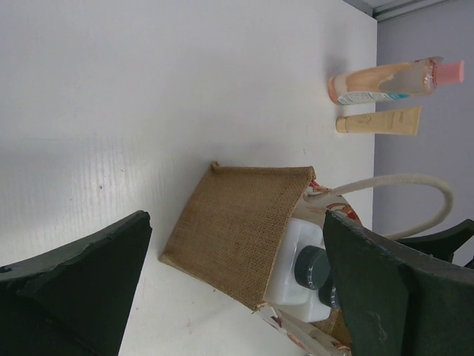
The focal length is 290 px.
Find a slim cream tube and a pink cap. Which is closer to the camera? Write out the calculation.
Slim cream tube: pixel (402, 122), depth ≈ 49.9 cm
Pink cap: pixel (449, 73), depth ≈ 42.6 cm
Compare the depths: 42.6 < 49.9
Closer: pink cap
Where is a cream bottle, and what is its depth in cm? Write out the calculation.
Pixel: (390, 81)
Edge pixels: (394, 64), (399, 98)
Apparent size = √((399 - 394)² + (98 - 64)²) = 34 px
Physical size ≈ 5.5 cm
Distance = focal length · physical size / apparent size = 290 · 5.5 / 34 = 46.9 cm
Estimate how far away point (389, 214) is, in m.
0.74
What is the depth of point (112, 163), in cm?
29.5
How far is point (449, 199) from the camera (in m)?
0.30
